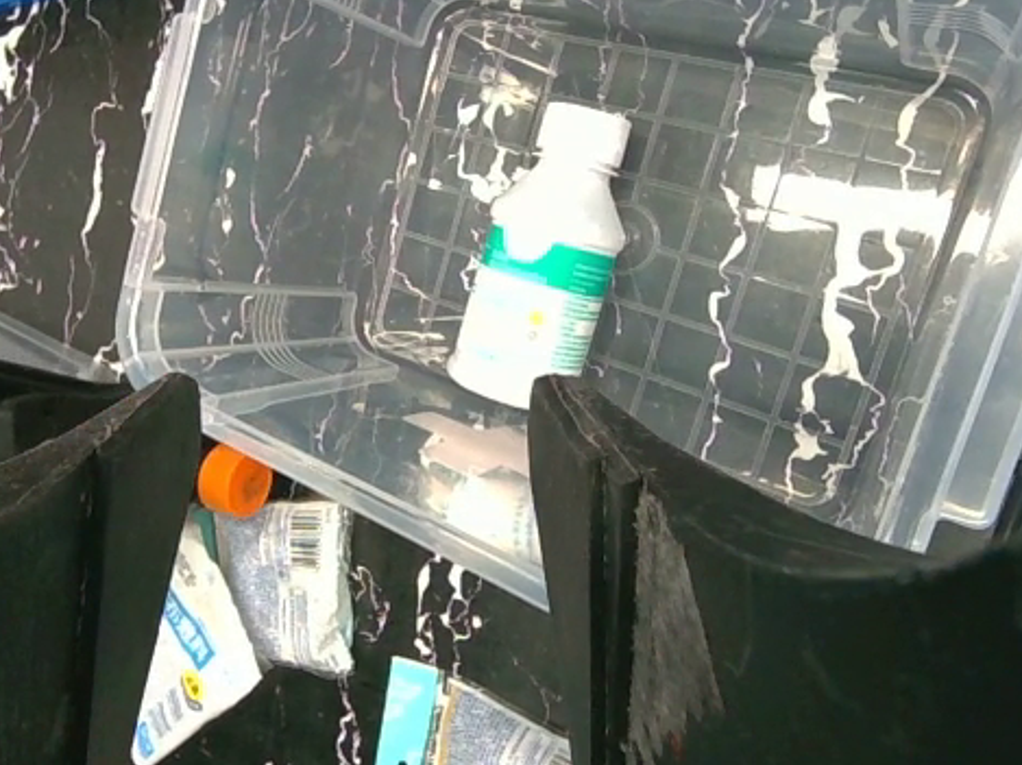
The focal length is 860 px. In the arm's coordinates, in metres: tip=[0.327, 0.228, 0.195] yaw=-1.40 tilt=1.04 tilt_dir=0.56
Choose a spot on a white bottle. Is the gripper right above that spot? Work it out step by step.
White bottle: at (554, 240)
Where the gripper would land: (650, 361)
Gap right in the picture ≈ -0.020 m
Gap up in the picture ≈ 0.040 m
Picture right, in the arm's axes = (cos(yaw), sin(yaw)) = (cos(-1.40), sin(-1.40)) = (0.170, -0.985)
Picture up, in the arm's axes = (-sin(yaw), cos(yaw)) = (0.985, 0.170)
Move = gap right × picture right + gap up × picture up = -0.020 × (0.170, -0.985) + 0.040 × (0.985, 0.170) = (0.036, 0.026) m
Goal = tip + move = (0.327, 0.228) + (0.036, 0.026) = (0.363, 0.254) m
Distance to move = √(0.036² + 0.026²) = 0.044 m
Lined up (within 0.02 m)? 0.044 ≥ 0.02, so no
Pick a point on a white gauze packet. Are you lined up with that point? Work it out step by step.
White gauze packet: at (284, 556)
Where the gripper would land: (650, 361)
Gap right in the picture ≈ -0.153 m
Gap up in the picture ≈ -0.084 m
Picture right, in the arm's axes = (cos(yaw), sin(yaw)) = (cos(-1.40), sin(-1.40)) = (0.170, -0.985)
Picture up, in the arm's axes = (-sin(yaw), cos(yaw)) = (0.985, 0.170)
Move = gap right × picture right + gap up × picture up = -0.153 × (0.170, -0.985) + (-0.084) × (0.985, 0.170) = (-0.109, 0.136) m
Goal = tip + move = (0.327, 0.228) + (-0.109, 0.136) = (0.218, 0.364) m
Distance to move = √((-0.109)² + 0.136²) = 0.174 m
Lined up (within 0.02 m)? 0.174 ≥ 0.02, so no
